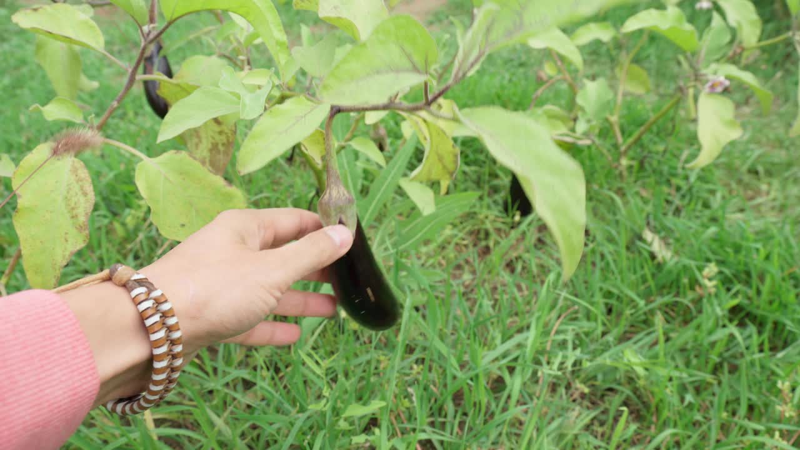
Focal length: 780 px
the dark purple eggplant @ 364,286 vs the yellowing leaf @ 51,213 nearer: the yellowing leaf
the yellowing leaf @ 51,213 maximum length: 3 in
